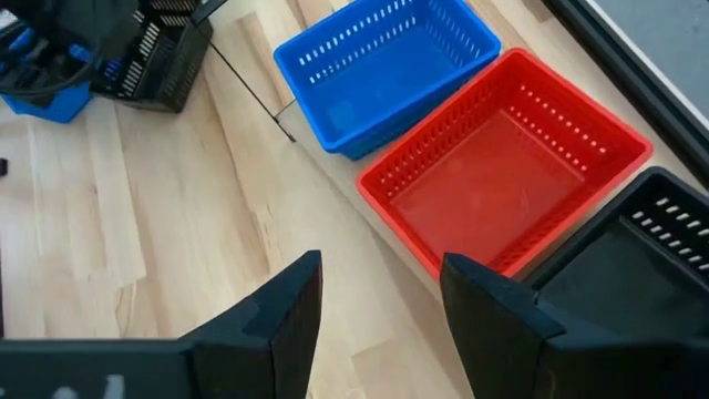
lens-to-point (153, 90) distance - 424 mm
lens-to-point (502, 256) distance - 276 mm
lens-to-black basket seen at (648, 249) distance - 256 mm
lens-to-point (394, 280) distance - 346 mm
